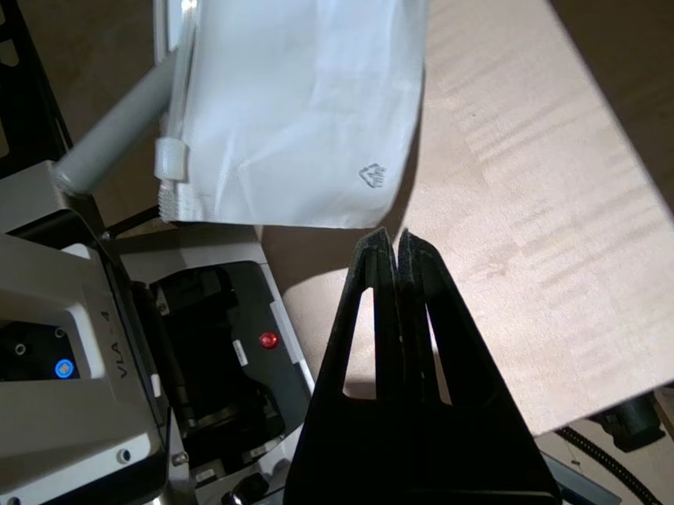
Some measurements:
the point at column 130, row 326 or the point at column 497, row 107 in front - the point at column 497, row 107
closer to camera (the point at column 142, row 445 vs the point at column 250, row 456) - the point at column 142, row 445
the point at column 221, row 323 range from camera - 85.5 centimetres
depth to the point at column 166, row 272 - 84.6 centimetres
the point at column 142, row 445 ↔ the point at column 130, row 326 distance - 10.9 centimetres
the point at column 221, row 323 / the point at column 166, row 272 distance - 12.3 centimetres
